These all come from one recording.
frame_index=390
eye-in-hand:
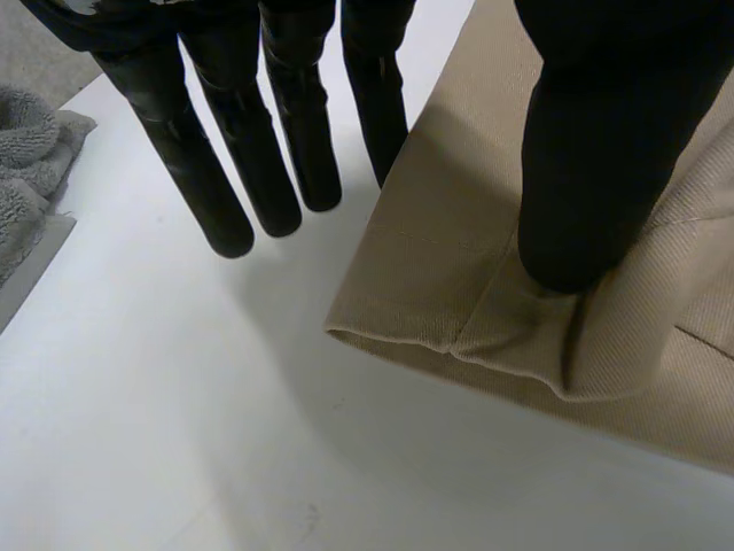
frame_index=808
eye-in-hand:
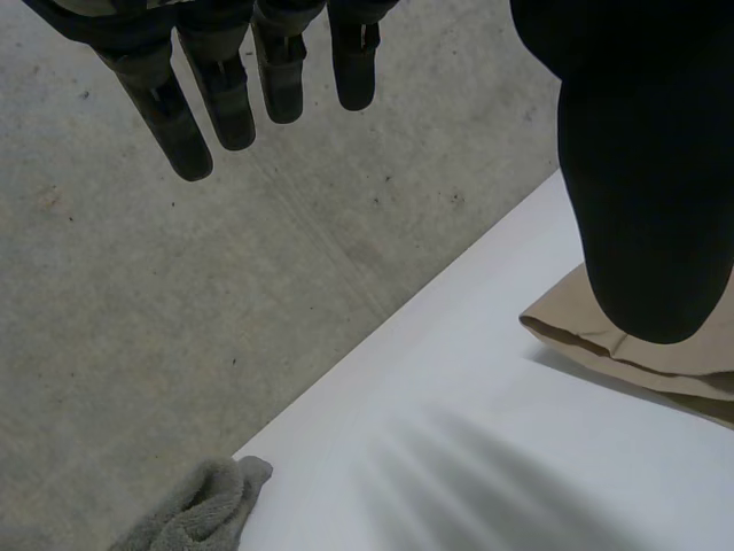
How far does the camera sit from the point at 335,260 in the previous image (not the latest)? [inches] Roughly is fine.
That's 7 inches.
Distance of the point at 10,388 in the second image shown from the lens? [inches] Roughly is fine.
Looks like 22 inches.
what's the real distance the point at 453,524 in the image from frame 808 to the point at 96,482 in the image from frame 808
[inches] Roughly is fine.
21 inches or so.
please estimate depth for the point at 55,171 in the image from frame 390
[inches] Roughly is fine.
12 inches.
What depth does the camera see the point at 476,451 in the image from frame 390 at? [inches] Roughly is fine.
Roughly 5 inches.
